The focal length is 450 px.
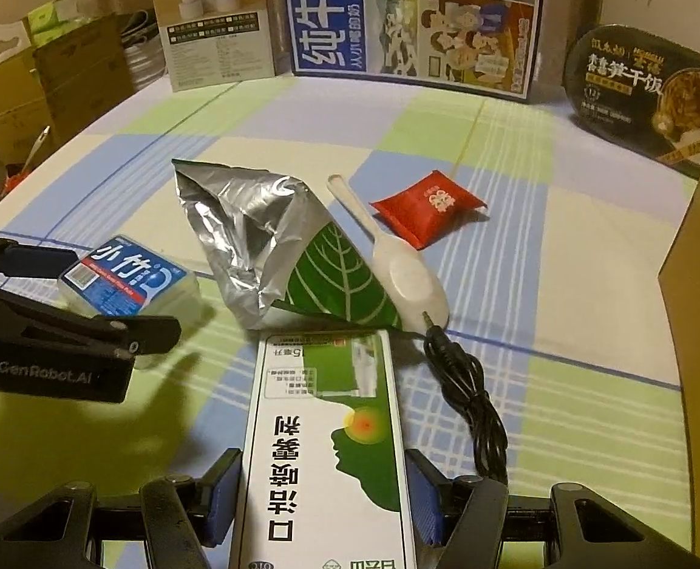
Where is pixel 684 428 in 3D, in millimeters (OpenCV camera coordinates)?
(174, 65, 179)

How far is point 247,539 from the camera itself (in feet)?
0.335

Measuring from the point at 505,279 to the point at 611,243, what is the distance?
3.91 inches

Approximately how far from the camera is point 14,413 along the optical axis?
0.193 meters

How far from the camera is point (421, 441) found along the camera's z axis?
0.606 feet

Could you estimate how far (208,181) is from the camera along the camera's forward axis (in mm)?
261

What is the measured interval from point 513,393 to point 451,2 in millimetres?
395

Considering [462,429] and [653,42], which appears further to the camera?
[653,42]

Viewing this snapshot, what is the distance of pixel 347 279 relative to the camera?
208mm

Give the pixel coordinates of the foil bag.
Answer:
(263, 245)

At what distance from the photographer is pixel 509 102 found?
449 mm

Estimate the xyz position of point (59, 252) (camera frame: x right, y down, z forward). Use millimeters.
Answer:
(-166, -24, 226)

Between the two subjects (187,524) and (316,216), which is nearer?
(187,524)

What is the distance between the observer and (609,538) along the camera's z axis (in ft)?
0.215

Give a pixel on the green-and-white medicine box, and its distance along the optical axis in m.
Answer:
(329, 446), 0.130 m

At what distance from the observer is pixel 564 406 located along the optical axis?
194mm

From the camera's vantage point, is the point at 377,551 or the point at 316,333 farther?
the point at 316,333

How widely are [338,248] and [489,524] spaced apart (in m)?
0.161

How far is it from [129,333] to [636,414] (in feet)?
0.787
